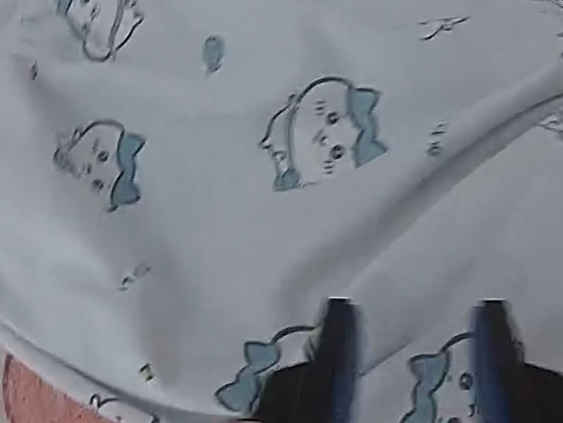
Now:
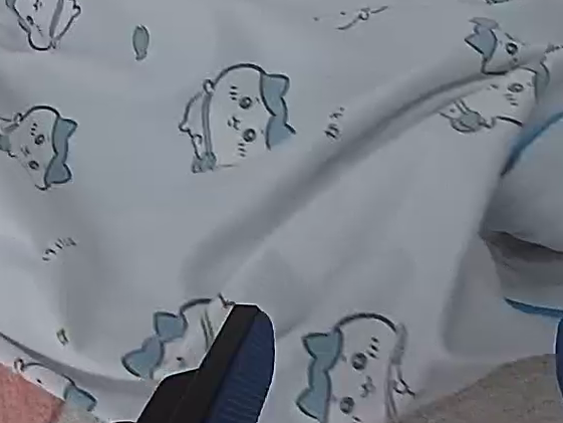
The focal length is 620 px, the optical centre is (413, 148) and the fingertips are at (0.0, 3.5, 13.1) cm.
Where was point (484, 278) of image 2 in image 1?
out of view
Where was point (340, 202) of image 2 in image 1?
[447, 221]
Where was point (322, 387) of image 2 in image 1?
[427, 409]
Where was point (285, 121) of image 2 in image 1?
[374, 137]
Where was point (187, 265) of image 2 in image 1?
[279, 290]
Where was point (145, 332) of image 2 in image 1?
[237, 363]
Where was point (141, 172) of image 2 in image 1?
[219, 191]
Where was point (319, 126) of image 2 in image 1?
[419, 143]
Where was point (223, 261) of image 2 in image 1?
[319, 285]
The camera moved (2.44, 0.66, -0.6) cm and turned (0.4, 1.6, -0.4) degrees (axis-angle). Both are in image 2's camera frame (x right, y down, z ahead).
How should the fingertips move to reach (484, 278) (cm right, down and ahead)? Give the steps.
In image 1: out of view, so can't triangulate
Estimated depth ~ 16.2 cm
Right of the camera = (x - centre x) * depth / focal length = (484 - 413) * 16.2 / 620 = 1.9 cm
Down from the camera = (y - centre y) * depth / focal length = (278 - 148) * 16.2 / 620 = 3.4 cm
Offset = (right, down, depth) - fingertips = (1.9, 3.4, 16.2) - (0.0, 3.5, 13.1) = (1.9, -0.1, 3.1) cm
If I closed now, would that point be between the fingertips? no
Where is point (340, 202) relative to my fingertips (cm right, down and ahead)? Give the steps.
In image 1: (447, 221)
Lens distortion: small
Corrected for the turn = (447, 221) rotated by (-0.4, -1.6, 0.4) degrees = (429, 225)
Disparity in x = 429 - 340 = 89 px
Pixels from centre = 429 - 413 = 16 px
Depth = (focal length * move right - pixels from centre * move ahead) / disparity = (620 * 2.44 - 16 * (-0.6)) / 89 = (1512.8 - (-9.6)) / 89 = 1522.4 / 89 = 17.1 cm
Right of the camera = (x - centre x) * depth / focal length = (340 - 413) * 17.1 / 620 = -2.0 cm
Down from the camera = (y - centre y) * depth / focal length = (202 - 148) * 17.1 / 620 = 1.5 cm
Offset = (right, down, depth) - fingertips = (-2.0, 1.5, 17.1) - (0.0, 3.5, 13.1) = (-2.0, -2.0, 4.0) cm
If I closed now, would that point be between the fingertips? no
